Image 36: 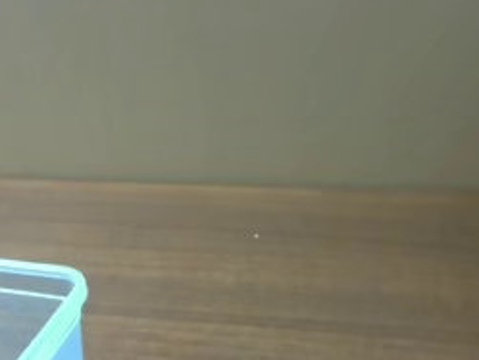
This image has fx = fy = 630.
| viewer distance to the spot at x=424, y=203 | 59.8 cm |
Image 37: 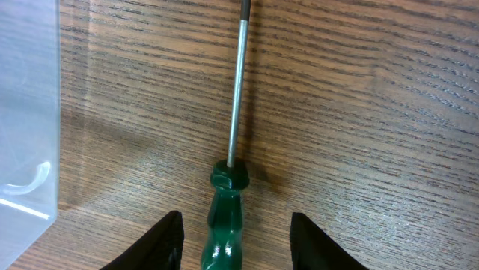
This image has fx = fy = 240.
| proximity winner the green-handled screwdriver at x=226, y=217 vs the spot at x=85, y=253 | the green-handled screwdriver at x=226, y=217 |
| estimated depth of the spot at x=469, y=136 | 8.6 cm |
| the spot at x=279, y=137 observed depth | 9.7 cm |
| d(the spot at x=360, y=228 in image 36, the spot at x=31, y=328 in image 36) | 31.4 cm |
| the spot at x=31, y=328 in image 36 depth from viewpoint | 33.5 cm |
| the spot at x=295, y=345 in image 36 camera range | 40.9 cm |
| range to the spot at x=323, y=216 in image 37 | 10.7 cm |
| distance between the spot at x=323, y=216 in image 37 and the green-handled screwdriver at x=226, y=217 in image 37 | 4.3 cm |
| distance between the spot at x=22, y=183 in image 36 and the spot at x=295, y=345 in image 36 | 38.4 cm |
